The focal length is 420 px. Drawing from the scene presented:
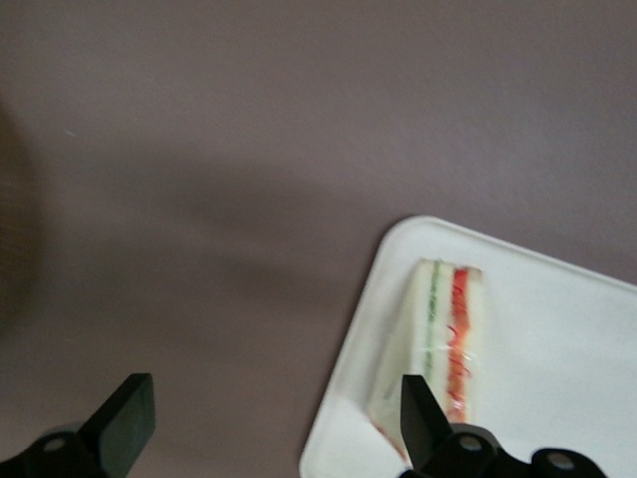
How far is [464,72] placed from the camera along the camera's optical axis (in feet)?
1.012

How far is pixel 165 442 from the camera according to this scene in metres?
0.379

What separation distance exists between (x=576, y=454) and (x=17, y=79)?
0.421 m

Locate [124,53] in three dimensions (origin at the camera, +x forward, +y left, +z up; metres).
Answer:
(0.324, 0.151, 0.143)

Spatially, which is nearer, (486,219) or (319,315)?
(486,219)

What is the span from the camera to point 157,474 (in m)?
0.385

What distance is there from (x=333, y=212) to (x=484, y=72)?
0.491 ft

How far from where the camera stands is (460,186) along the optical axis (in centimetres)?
32.2

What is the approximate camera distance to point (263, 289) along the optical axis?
347mm

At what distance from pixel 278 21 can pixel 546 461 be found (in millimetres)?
314

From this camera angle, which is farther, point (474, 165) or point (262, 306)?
point (262, 306)

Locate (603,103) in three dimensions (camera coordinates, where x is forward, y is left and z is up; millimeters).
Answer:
(305, -205, 97)

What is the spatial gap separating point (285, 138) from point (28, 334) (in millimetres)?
288

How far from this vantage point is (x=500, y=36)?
0.303 metres

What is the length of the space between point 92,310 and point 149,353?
62 millimetres

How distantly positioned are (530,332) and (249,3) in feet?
1.093

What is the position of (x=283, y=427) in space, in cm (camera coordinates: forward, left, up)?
(36.7, 3.1, -16.6)

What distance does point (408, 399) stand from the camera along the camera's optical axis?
13.5cm

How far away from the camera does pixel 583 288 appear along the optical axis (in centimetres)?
32.7

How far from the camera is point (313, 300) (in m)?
0.346
